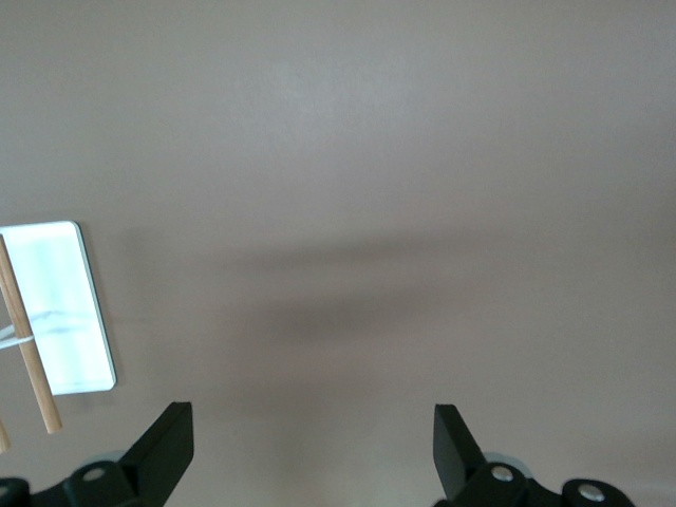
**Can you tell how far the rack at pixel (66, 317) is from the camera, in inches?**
21.7 in

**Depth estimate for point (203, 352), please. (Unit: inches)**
22.6 in

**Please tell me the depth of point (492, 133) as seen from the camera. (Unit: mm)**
509 mm

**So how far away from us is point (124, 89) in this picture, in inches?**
19.4 in

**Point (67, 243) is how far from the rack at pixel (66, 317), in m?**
0.104 m

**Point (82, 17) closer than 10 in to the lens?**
no

